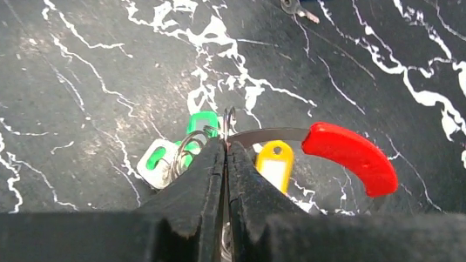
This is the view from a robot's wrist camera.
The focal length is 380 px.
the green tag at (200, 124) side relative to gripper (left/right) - Left.
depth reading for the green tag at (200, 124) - 24.3 cm.
